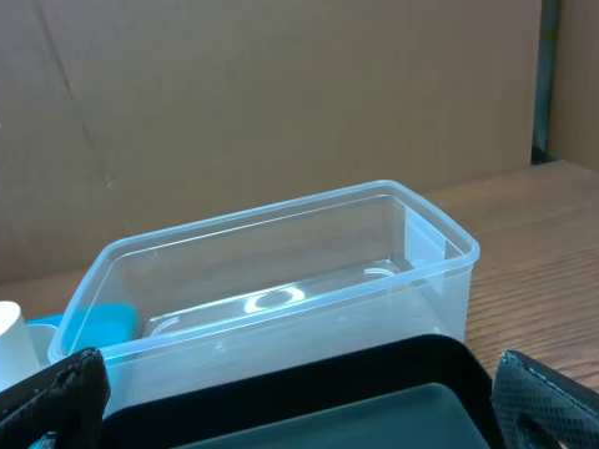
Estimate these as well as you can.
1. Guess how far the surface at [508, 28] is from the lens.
Approximately 0.574 meters.
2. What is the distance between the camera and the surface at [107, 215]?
Approximately 0.590 meters.
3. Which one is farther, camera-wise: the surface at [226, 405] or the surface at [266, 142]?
The surface at [266, 142].
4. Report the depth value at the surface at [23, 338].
Approximately 0.326 meters.
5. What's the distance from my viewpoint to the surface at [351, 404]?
Approximately 0.305 meters.
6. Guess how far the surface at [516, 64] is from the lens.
Approximately 0.598 meters.
